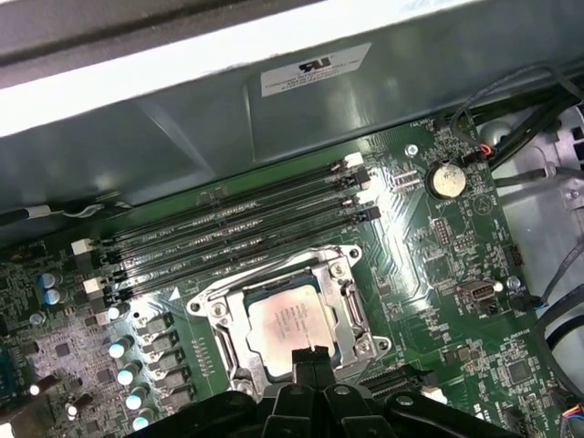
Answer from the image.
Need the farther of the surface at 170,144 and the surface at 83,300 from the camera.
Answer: the surface at 83,300
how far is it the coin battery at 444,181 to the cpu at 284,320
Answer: 0.121m
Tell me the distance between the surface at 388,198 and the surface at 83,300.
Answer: 0.180m
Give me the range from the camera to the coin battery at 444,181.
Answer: 0.209m
